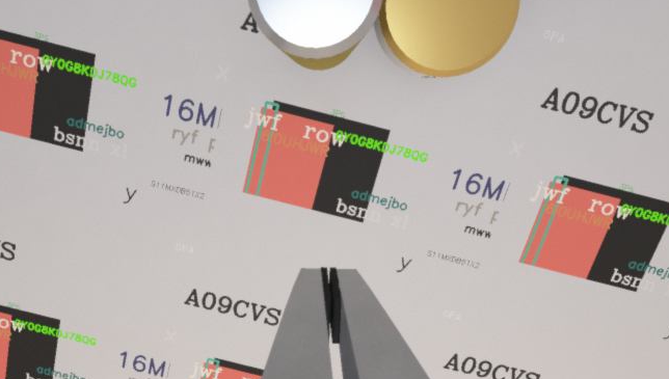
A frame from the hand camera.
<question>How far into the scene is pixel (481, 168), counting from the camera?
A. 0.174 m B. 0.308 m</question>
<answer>B</answer>
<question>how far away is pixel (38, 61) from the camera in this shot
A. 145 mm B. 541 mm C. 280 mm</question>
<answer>C</answer>
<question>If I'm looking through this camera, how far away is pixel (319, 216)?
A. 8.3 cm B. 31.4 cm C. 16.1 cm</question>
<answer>B</answer>
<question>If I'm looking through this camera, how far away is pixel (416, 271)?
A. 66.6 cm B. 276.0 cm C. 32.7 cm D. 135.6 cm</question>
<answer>C</answer>
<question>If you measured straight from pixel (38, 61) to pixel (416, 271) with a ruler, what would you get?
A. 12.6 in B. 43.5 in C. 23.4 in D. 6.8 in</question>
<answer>A</answer>
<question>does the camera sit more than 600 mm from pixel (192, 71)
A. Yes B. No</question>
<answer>B</answer>
